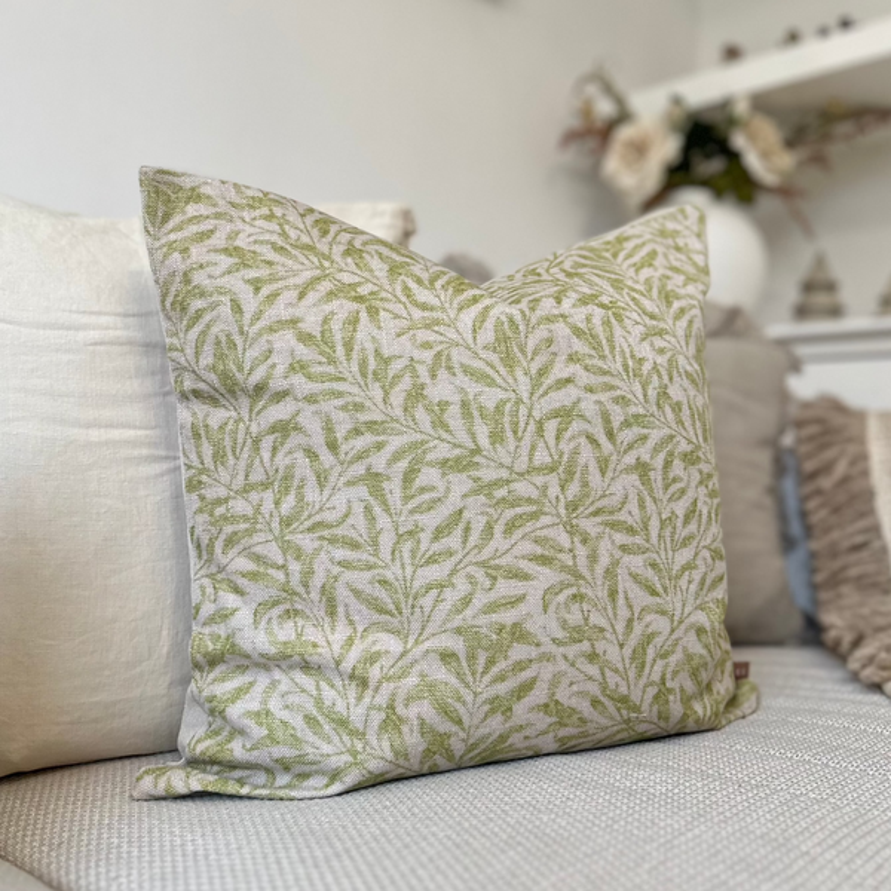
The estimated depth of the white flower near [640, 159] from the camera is 81.7 in.
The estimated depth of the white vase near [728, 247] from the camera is 81.9 in.
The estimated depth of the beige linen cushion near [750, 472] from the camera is 65.8 in.
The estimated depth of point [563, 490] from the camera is 51.0 in.
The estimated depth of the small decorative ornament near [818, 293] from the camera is 87.5 in.
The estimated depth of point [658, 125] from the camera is 82.0 in.
